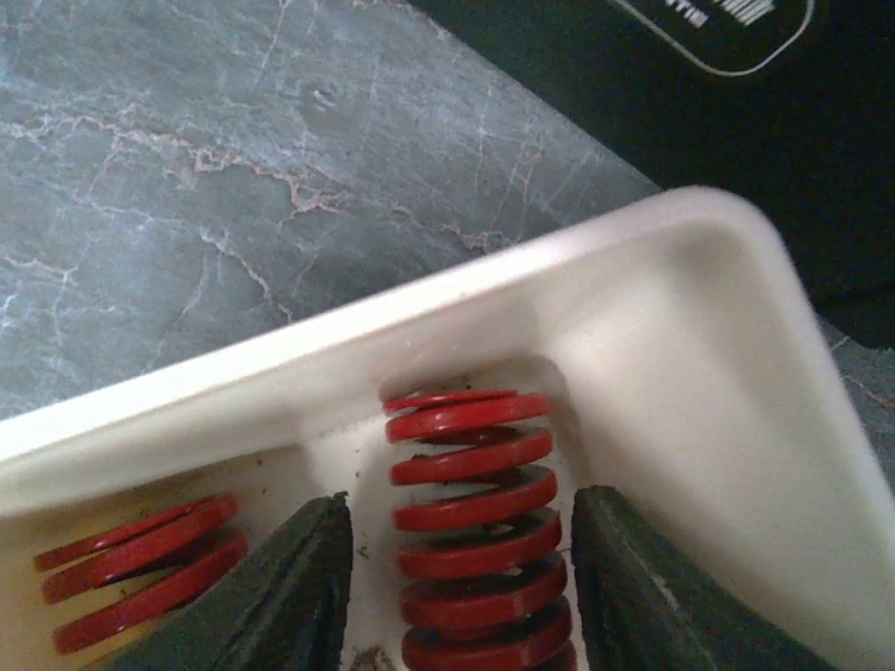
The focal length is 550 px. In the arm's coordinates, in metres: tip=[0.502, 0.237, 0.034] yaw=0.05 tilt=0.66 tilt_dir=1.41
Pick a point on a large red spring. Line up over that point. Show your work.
Large red spring: at (476, 517)
Where the gripper would land: (448, 520)
Offset right in the picture ~ 0.003 m
Offset up in the picture ~ 0.001 m
Picture right, in the arm's axes = (cos(yaw), sin(yaw)) = (cos(0.05), sin(0.05)) = (0.999, 0.050)
Picture up, in the arm's axes = (-sin(yaw), cos(yaw)) = (-0.050, 0.999)
Move = offset right * picture right + offset up * picture up = 0.003 * (0.999, 0.050) + 0.001 * (-0.050, 0.999) = (0.003, 0.001) m
Goal = tip + move = (0.502, 0.237) + (0.003, 0.001) = (0.505, 0.238) m
Length of the move = sqrt(0.003**2 + 0.001**2) = 0.003 m
Lined up to begin with (within 0.02 m)? 0.003 < 0.02, so yes
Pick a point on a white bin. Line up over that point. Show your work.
White bin: at (671, 336)
Where the gripper would land: (448, 520)
Offset right in the picture ~ 0.023 m
Offset up in the picture ~ 0.027 m
Picture right, in the arm's axes = (cos(yaw), sin(yaw)) = (cos(0.05), sin(0.05)) = (0.999, 0.050)
Picture up, in the arm's axes = (-sin(yaw), cos(yaw)) = (-0.050, 0.999)
Move = offset right * picture right + offset up * picture up = 0.023 * (0.999, 0.050) + 0.027 * (-0.050, 0.999) = (0.022, 0.028) m
Goal = tip + move = (0.502, 0.237) + (0.022, 0.028) = (0.524, 0.265) m
Length of the move = sqrt(0.022**2 + 0.028**2) = 0.036 m
Lined up to begin with (within 0.02 m)? 0.036 >= 0.02, so no
